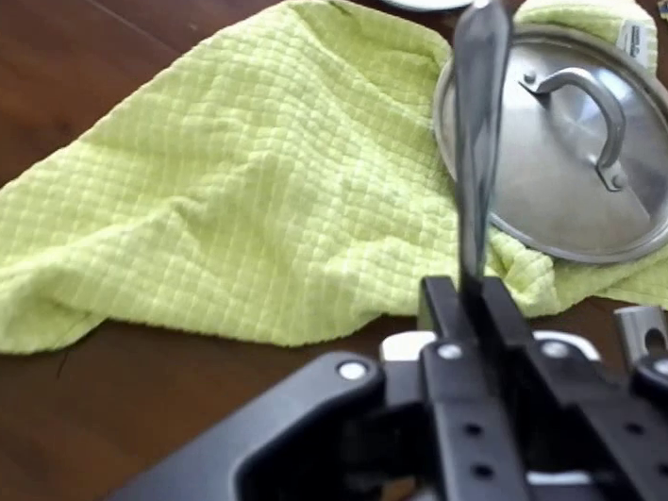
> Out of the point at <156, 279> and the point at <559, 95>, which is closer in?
point at <156, 279>
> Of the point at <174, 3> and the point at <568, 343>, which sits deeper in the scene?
point at <174, 3>
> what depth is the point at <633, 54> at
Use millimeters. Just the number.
521
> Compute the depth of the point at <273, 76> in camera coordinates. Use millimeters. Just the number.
445
